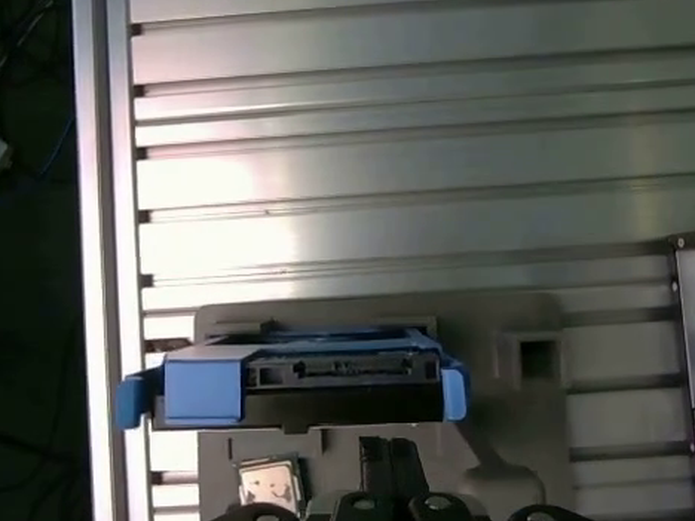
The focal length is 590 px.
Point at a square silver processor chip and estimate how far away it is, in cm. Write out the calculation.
Pixel: (269, 478)
Edge pixels: (239, 486), (300, 486)
Apparent size = 300 - 239 = 61 px
Actual size ≈ 3.5 cm
Distance = focal length · actual size / apparent size = 590 · 3.5 / 61 = 33.9 cm
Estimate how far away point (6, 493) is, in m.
1.168
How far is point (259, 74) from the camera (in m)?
0.366
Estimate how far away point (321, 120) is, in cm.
36.3
